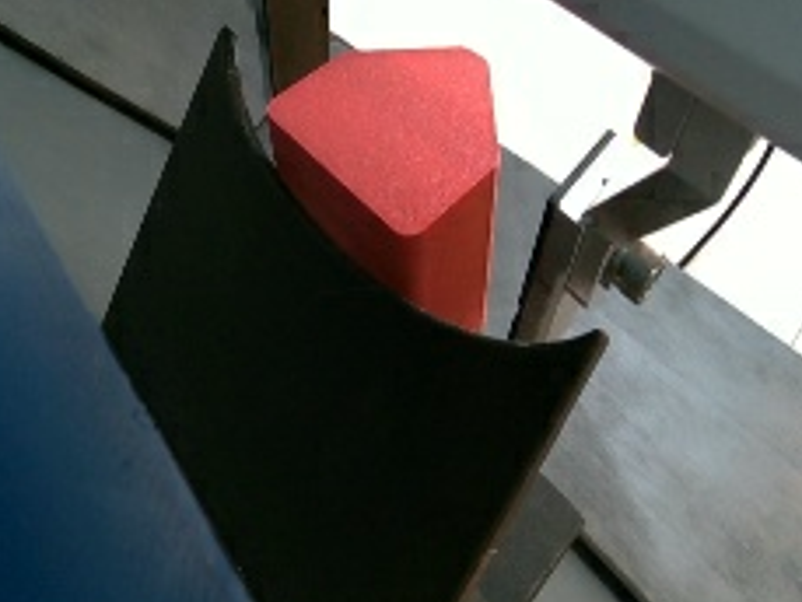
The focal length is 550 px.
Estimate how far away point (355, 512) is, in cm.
11.0
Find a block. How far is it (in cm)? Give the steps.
Location: (393, 155)
Edge pixels: (385, 54), (385, 281)
Size in the image = 281 - 54 = 227 px
Physical size ≈ 5.2 cm
Distance from the camera = focal length × physical size / size in the image = 550 × 5.2 / 227 = 12.6 cm
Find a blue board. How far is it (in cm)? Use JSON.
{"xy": [82, 600], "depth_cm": 9.1}
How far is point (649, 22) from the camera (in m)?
0.070
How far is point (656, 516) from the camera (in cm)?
29.8
